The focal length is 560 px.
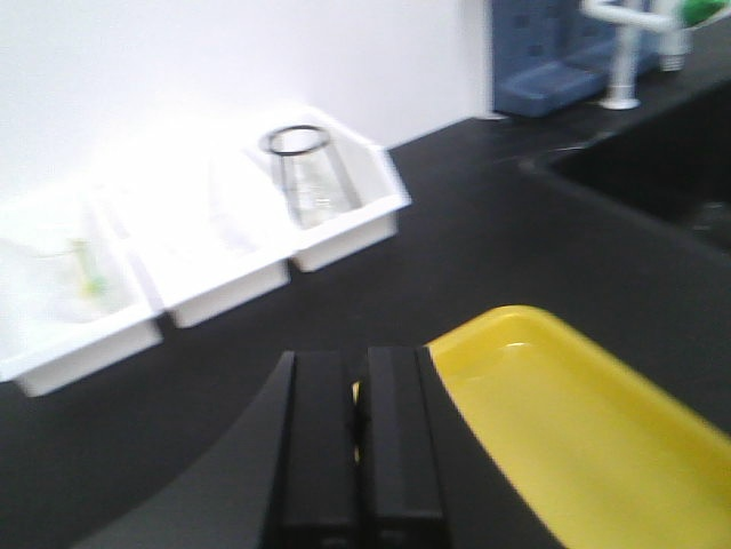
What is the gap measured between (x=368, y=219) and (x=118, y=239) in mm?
272

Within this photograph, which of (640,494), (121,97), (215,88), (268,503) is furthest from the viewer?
(215,88)

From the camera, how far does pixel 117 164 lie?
70.8cm

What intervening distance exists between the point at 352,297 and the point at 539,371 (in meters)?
0.214

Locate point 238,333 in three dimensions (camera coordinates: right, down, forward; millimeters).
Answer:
(-124, 88, 607)

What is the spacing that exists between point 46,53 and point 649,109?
0.866 meters

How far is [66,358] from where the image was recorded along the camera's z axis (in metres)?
0.555

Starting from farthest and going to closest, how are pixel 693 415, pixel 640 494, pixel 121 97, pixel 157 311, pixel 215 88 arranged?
pixel 215 88, pixel 121 97, pixel 157 311, pixel 693 415, pixel 640 494

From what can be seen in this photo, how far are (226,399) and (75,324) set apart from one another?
232 millimetres

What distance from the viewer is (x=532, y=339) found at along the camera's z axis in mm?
531

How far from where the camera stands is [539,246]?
2.185ft

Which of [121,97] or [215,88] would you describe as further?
[215,88]

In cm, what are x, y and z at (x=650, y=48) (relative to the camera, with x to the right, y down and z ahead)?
(52.3, -35.8, 100.3)

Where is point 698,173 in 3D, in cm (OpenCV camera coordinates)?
(63.0, -14.3, 104.2)

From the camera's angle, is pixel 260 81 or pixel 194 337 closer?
pixel 194 337

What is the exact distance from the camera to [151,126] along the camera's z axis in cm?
70.9

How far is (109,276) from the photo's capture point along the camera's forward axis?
63.3 cm

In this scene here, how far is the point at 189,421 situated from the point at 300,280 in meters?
0.210

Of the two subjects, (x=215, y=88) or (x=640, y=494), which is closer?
(x=640, y=494)

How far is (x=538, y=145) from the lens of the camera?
34.09 inches

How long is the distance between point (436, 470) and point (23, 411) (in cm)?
59.4

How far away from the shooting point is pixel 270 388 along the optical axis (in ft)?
0.330

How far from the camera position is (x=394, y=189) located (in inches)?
26.65
